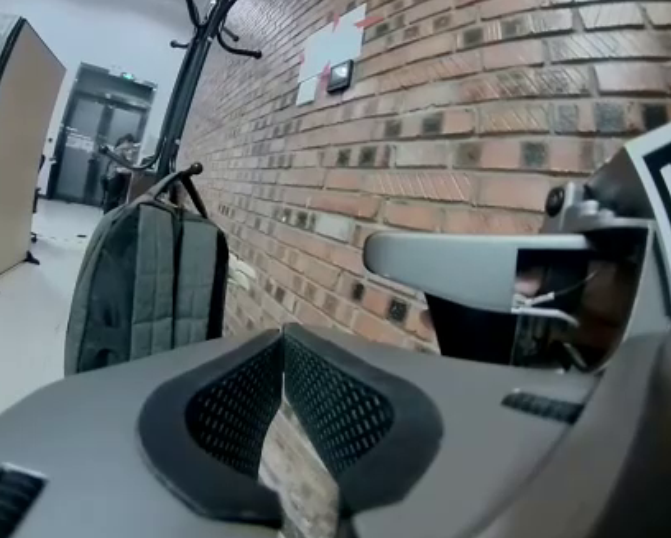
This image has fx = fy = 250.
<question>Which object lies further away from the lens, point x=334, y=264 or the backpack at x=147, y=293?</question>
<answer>For point x=334, y=264 versus the backpack at x=147, y=293, the deeper object is point x=334, y=264.</answer>
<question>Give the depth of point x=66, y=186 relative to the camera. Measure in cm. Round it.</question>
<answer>The z-distance from the camera to point x=66, y=186 is 271 centimetres.</answer>
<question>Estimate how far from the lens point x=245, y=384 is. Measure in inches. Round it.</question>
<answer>The distance from the camera to point x=245, y=384 is 3 inches.</answer>
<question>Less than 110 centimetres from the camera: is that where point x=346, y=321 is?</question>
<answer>yes</answer>
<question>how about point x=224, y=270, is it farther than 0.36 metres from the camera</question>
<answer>yes</answer>
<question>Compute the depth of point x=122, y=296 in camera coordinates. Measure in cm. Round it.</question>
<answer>The distance from the camera to point x=122, y=296 is 28 centimetres.</answer>
